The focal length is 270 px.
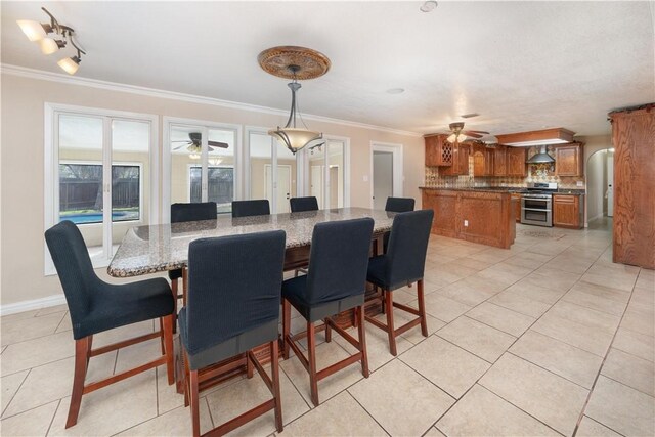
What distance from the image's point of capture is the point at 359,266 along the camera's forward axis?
1.66 meters

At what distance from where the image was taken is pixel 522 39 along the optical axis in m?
2.10

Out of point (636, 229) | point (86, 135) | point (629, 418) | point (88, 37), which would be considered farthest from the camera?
point (636, 229)

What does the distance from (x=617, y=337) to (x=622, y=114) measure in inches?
138

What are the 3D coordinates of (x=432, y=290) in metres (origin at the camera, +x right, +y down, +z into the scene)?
(1.19, 0.81, 3.08)

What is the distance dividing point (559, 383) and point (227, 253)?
209cm

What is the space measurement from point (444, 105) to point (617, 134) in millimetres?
2539

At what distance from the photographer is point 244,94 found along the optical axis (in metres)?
3.41

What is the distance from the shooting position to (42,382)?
169 centimetres

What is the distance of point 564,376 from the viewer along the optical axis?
5.63 ft

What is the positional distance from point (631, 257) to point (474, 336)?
3628 mm

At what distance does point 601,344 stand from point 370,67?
2955 millimetres

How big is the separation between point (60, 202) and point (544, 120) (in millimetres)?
7129

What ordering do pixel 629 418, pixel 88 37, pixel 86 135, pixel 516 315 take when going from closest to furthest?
1. pixel 629 418
2. pixel 88 37
3. pixel 516 315
4. pixel 86 135

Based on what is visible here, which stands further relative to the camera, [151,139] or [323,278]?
[151,139]

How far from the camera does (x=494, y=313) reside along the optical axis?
2527mm

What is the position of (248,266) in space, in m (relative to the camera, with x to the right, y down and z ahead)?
(-0.35, 0.21, 1.19)

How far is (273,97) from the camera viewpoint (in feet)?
11.6

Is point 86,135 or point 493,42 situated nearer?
point 493,42

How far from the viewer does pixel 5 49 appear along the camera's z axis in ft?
7.42

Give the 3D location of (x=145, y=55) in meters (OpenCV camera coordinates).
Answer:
(-1.58, -1.42, 2.37)

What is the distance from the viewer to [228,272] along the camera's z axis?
1149 millimetres

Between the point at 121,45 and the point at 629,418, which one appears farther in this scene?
the point at 121,45
